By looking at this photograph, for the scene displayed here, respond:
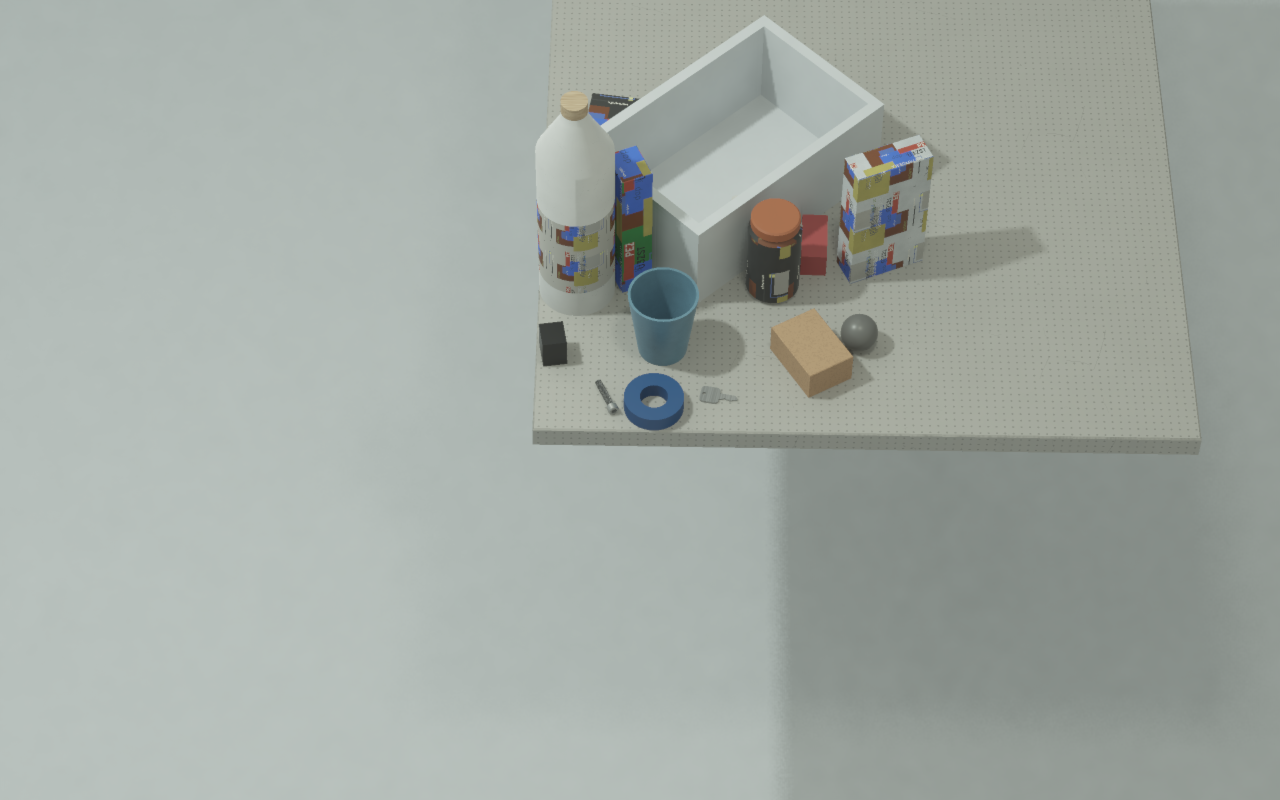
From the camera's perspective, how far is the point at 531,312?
15.441ft

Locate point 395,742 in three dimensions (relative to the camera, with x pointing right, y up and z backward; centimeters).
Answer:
(-32.0, -44.9, -424.8)

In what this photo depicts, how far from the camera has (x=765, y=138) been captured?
3908 millimetres

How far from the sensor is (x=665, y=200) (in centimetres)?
368.7

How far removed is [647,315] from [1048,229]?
19.68 inches

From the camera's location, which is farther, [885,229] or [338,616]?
[338,616]

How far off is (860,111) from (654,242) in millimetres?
287

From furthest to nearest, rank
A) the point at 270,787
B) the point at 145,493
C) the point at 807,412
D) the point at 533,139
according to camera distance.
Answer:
the point at 533,139 > the point at 145,493 > the point at 270,787 > the point at 807,412

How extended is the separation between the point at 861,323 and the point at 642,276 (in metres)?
0.255

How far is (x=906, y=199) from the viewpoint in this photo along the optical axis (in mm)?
3690

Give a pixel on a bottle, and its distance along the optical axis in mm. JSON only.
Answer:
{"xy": [575, 210], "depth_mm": 3594}

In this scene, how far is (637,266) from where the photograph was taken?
373.2 cm

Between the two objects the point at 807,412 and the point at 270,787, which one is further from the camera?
the point at 270,787

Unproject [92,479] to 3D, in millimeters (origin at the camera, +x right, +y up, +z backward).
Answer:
(-762, -111, -4514)

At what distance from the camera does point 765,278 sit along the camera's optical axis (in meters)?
3.710

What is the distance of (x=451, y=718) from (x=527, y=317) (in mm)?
694

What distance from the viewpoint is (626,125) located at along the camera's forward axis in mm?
3774

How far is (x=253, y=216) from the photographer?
4820 millimetres
